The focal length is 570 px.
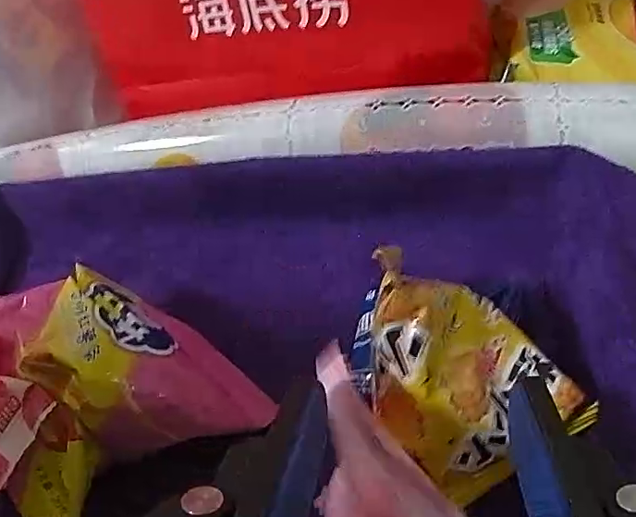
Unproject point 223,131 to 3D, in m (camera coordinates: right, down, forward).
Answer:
(-0.047, -0.061, 0.272)

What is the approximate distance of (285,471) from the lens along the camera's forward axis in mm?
90

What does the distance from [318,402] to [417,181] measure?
152 millimetres

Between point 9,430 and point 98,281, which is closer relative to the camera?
point 9,430

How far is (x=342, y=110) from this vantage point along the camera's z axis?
0.841 feet

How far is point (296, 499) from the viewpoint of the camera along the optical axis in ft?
0.295

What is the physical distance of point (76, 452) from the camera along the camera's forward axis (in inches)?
6.67

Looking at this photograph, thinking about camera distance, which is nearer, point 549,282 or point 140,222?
point 549,282

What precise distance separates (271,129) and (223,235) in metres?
0.056

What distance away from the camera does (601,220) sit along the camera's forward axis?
196mm

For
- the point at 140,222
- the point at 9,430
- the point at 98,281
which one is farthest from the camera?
the point at 140,222

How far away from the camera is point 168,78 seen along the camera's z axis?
1.052ft

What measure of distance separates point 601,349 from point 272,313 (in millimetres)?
131

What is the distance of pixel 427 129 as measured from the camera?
0.799 ft

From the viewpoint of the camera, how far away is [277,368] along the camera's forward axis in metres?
0.214

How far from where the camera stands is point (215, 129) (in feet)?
0.897

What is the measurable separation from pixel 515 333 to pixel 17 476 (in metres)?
0.168

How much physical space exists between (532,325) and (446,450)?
76 millimetres

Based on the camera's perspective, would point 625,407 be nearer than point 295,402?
No

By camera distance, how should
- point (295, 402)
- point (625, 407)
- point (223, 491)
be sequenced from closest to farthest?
1. point (223, 491)
2. point (295, 402)
3. point (625, 407)

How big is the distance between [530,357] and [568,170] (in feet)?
0.336

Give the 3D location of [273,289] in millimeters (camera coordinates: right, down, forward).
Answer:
(-19, 13, 244)

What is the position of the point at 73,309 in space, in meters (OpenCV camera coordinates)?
(-0.082, 0.017, 0.177)
